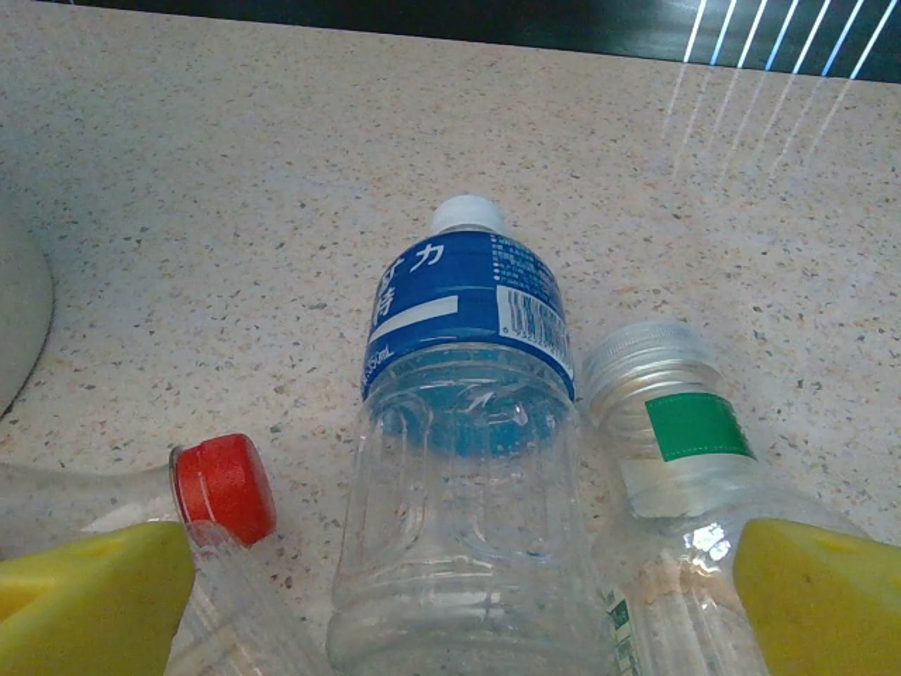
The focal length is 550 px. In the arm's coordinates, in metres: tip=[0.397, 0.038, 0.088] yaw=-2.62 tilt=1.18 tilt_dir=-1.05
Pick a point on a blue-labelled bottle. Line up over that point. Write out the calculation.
Blue-labelled bottle: pixel (458, 465)
Going straight down, the gripper lands at: (458, 587)
Offset right in the image ≈ 0.000 m
Offset up in the image ≈ 0.026 m
Image right, in the arm's axes = (cos(yaw), sin(yaw)) = (cos(-2.62), sin(-2.62)) = (-0.867, -0.498)
Image up, in the arm's axes = (-sin(yaw), cos(yaw)) = (0.498, -0.867)
Move = offset right × image right + offset up × image up = 0.000 × (-0.867, -0.498) + 0.026 × (0.498, -0.867) = (0.013, -0.023) m
New position = tip + move = (0.397, 0.038) + (0.013, -0.023) = (0.410, 0.015) m
Distance to move = √(0.013² + (-0.023)²) = 0.026 m
Lined up before moving (within 0.02 m)? 0.026 ≥ 0.02, so no
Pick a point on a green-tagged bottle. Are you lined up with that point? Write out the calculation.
Green-tagged bottle: pixel (676, 438)
Going straight down, the gripper lands at: (458, 587)
Offset right in the image ≈ 0.057 m
Offset up in the image ≈ 0.040 m
Image right, in the arm's axes = (cos(yaw), sin(yaw)) = (cos(-2.62), sin(-2.62)) = (-0.867, -0.498)
Image up, in the arm's axes = (-sin(yaw), cos(yaw)) = (0.498, -0.867)
Move = offset right × image right + offset up × image up = 0.057 × (-0.867, -0.498) + 0.040 × (0.498, -0.867) = (-0.029, -0.063) m
New position = tip + move = (0.397, 0.038) + (-0.029, -0.063) = (0.368, -0.025) m
Distance to move = √((-0.029)² + (-0.063)²) = 0.069 m
Lined up (within 0.02 m)? 0.069 ≥ 0.02, so no
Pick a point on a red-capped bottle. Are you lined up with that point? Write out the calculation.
Red-capped bottle: pixel (224, 486)
Going straight down, the gripper lands at: (458, 587)
Offset right in the image ≈ -0.058 m
Offset up in the image ≈ 0.029 m
Image right, in the arm's axes = (cos(yaw), sin(yaw)) = (cos(-2.62), sin(-2.62)) = (-0.867, -0.498)
Image up, in the arm's axes = (-sin(yaw), cos(yaw)) = (0.498, -0.867)
Move = offset right × image right + offset up × image up = -0.058 × (-0.867, -0.498) + 0.029 × (0.498, -0.867) = (0.065, 0.004) m
New position = tip + move = (0.397, 0.038) + (0.065, 0.004) = (0.462, 0.042) m
Distance to move = √(0.065² + 0.004²) = 0.065 m
Lined up (within 0.02 m)? 0.065 ≥ 0.02, so no
